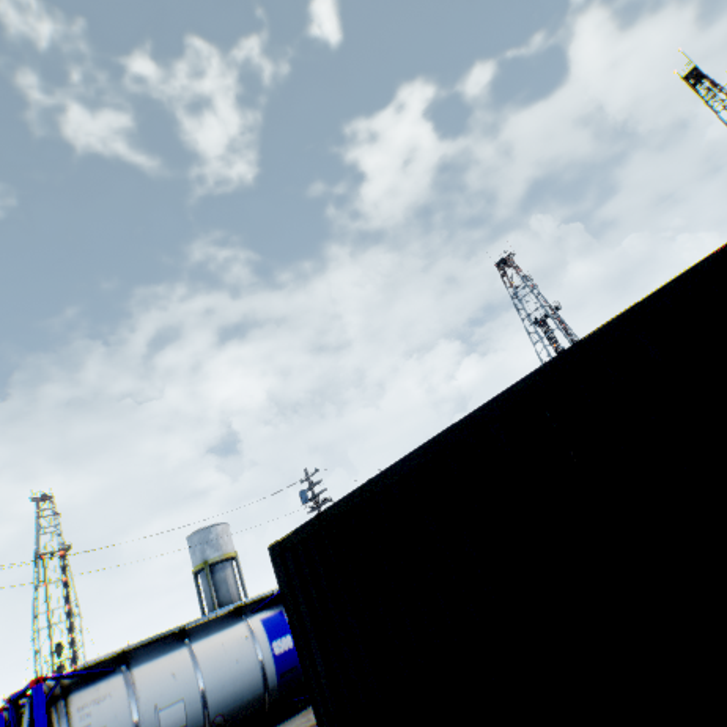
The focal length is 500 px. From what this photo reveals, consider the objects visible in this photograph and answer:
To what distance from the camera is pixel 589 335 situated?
3992 mm

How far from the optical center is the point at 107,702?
1168cm

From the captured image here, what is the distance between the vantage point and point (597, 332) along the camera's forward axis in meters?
3.95

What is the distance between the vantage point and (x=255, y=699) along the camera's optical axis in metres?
13.5

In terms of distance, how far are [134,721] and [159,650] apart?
147 cm

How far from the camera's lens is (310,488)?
1293 inches

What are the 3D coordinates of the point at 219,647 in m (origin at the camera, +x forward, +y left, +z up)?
(13.54, 3.59, -7.21)

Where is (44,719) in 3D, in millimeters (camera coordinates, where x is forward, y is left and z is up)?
(10888, 6383, -7175)

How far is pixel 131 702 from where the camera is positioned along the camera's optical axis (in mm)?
11893

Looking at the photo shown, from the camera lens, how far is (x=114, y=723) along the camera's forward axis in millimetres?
11534

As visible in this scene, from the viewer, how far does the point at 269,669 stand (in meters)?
13.9

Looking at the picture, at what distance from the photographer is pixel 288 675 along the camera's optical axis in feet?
46.6

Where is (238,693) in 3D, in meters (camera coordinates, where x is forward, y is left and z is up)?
(13.26, 3.02, -8.12)

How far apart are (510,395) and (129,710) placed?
12.1 metres
